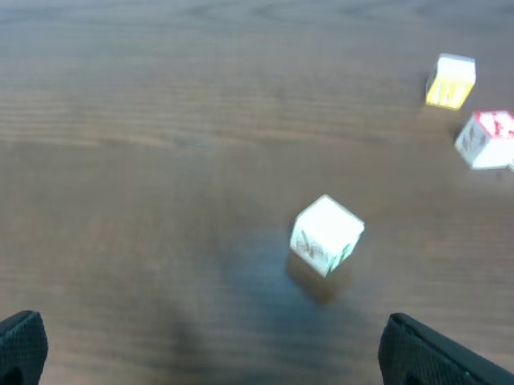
**Question:** What's the approach distance from the fingertips to the pale block at (492, 141)? Roughly is fine.
**Answer:** About 189 mm.

**Question:** Which way to the pale block at (492, 141) from the tool tip, left or right?
**Answer:** Right.

